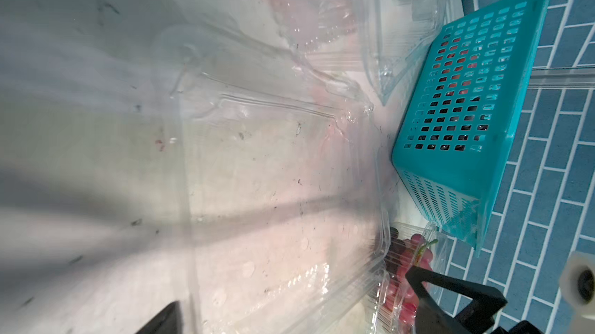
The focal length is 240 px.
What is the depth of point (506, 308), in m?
0.568
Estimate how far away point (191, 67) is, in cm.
10.7
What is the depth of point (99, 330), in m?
0.101
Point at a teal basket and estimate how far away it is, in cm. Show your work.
Location: (462, 116)
Opposite edges: (418, 79), (521, 108)
Apparent size = sqrt((521 - 418)**2 + (108 - 79)**2) = 107 px
Physical size ~ 11.7 cm
Distance from the camera = focal length * physical size / apparent size = 240 * 11.7 / 107 = 26.2 cm
